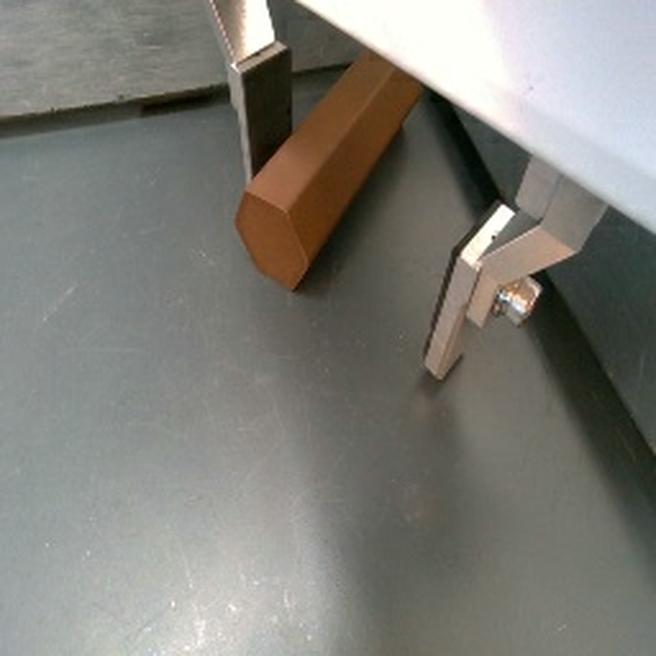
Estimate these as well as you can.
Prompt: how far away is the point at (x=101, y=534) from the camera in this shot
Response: Approx. 11.1 cm.

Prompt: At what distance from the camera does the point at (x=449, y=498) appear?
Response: Approx. 11.5 cm.

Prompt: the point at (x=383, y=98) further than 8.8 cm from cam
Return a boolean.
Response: True

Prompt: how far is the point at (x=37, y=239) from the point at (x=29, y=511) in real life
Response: Approx. 9.3 cm.

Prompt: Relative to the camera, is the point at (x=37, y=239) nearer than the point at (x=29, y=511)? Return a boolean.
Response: False

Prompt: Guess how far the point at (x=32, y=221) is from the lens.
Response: Approx. 17.2 cm.

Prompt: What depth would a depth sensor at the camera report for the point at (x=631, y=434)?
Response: Approx. 12.0 cm.

